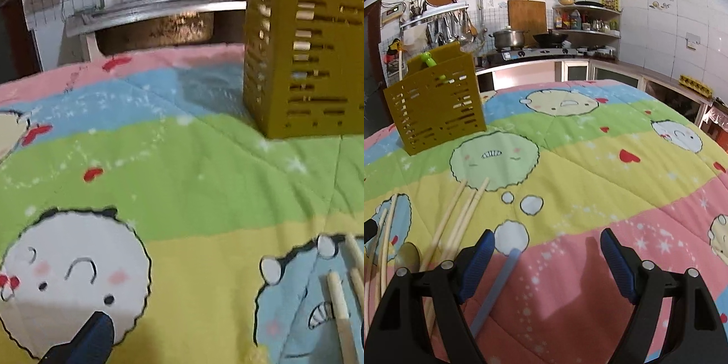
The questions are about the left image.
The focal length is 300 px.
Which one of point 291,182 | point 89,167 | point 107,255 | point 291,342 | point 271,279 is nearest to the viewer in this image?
point 291,342

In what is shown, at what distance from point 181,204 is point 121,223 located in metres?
0.036

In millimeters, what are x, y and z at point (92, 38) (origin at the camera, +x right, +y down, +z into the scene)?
(-299, -465, 867)

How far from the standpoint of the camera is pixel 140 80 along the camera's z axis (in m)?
0.313

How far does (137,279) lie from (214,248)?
0.041 meters

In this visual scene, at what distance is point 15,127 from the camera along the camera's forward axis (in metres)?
0.282

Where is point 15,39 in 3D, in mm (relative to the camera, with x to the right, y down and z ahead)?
(-824, -707, 1184)

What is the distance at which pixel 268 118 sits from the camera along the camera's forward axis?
0.211 meters

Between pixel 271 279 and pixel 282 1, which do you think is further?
pixel 282 1

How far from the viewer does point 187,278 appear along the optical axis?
136mm

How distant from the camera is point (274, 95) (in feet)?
0.651

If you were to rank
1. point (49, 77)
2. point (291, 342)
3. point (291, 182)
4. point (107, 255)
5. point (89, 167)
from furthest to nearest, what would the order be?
point (49, 77) > point (89, 167) > point (291, 182) > point (107, 255) > point (291, 342)

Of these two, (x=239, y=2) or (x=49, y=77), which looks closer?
(x=49, y=77)

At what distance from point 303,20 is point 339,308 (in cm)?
17.0

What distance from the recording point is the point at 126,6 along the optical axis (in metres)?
1.098

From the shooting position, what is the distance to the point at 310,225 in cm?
15.0

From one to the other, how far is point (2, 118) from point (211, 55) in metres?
0.259

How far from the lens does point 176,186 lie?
0.185m

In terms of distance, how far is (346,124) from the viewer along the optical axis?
21.4 centimetres

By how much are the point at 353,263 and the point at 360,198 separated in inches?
1.97

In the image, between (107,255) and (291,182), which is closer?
(107,255)

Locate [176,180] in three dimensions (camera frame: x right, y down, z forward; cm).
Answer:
(-0.4, -0.1, 18.8)

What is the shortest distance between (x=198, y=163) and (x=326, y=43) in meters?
0.120
